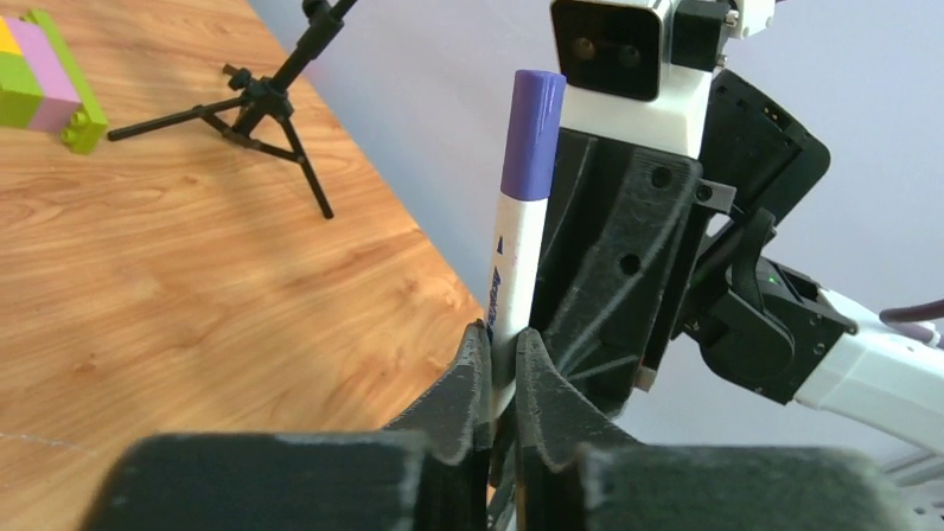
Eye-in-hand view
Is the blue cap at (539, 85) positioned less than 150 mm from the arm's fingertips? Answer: yes
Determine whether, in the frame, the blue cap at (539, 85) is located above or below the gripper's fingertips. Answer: above
